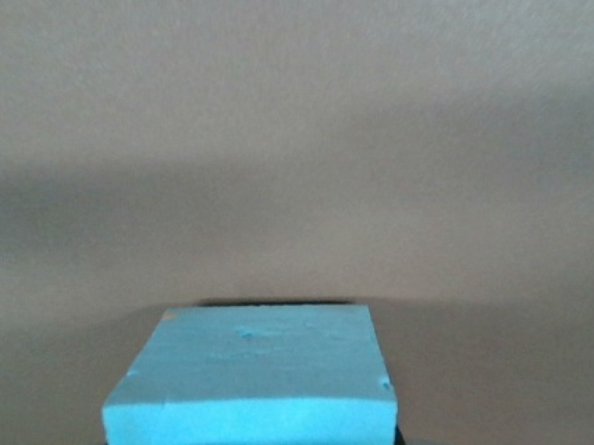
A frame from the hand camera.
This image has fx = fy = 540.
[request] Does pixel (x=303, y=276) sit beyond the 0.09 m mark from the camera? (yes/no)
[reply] Yes
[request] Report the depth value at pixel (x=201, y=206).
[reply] 0.172 m
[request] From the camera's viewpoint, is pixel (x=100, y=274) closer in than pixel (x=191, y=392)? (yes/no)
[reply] No
